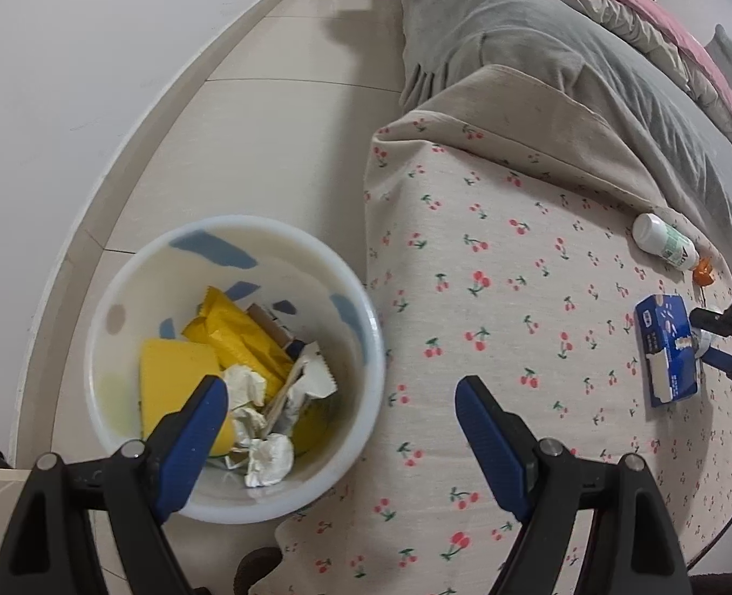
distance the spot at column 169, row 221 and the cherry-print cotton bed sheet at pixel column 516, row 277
It comes to 580 mm.
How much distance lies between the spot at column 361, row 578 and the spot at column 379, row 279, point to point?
I'd say 189 mm.
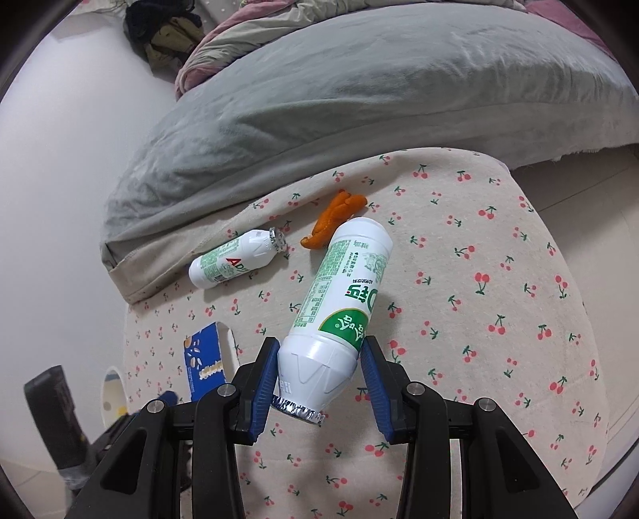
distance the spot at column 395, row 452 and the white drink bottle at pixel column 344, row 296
It comes to 128 mm.
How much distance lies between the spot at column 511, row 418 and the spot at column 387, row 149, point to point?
I'd say 260 mm.
